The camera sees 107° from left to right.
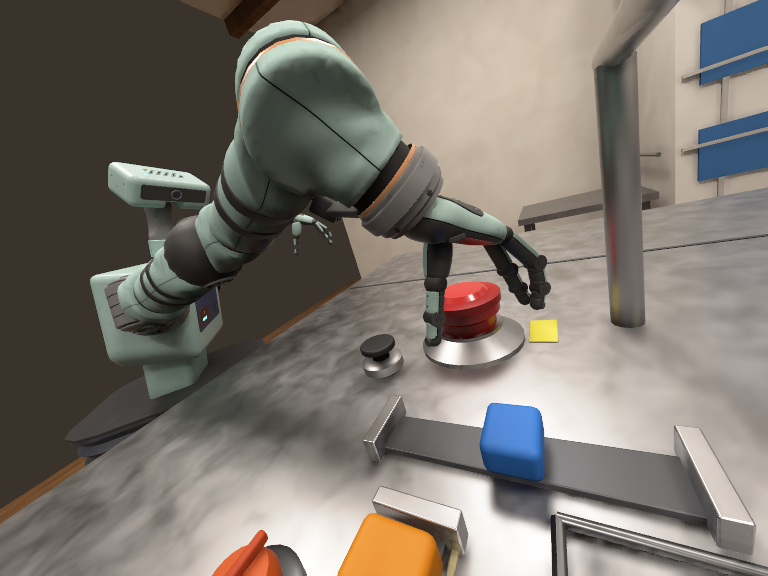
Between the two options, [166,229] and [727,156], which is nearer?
[166,229]

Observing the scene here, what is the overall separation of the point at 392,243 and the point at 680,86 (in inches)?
103.08

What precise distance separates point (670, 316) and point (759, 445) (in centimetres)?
22.6

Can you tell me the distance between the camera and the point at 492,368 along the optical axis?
412 millimetres

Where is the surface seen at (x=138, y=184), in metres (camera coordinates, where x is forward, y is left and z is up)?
(0.614, 0.526, 0.222)

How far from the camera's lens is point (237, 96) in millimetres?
160

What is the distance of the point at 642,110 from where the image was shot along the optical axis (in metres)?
1.813

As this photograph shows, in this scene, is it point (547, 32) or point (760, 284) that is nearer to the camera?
point (760, 284)

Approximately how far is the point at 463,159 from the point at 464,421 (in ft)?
9.850

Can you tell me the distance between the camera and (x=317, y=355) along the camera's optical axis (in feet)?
2.021

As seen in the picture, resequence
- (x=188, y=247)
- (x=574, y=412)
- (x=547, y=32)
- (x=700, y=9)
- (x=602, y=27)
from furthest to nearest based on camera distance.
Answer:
(x=547, y=32)
(x=602, y=27)
(x=700, y=9)
(x=188, y=247)
(x=574, y=412)

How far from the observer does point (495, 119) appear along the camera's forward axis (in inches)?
103.50

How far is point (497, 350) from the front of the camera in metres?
0.425

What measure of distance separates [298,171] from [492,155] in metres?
3.045

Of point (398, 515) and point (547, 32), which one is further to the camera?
point (547, 32)

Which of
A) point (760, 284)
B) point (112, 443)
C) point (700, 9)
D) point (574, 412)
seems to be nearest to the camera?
point (574, 412)

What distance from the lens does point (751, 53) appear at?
1.210m

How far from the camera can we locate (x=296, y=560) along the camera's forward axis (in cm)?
23.3

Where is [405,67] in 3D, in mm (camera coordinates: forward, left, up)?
(2799, -210, 2153)

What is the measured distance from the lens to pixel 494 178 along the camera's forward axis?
281.2 cm

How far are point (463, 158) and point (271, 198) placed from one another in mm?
3057

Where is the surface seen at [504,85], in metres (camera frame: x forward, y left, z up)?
(2.507, -1.054, 1.771)

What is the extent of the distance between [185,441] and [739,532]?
0.608 metres
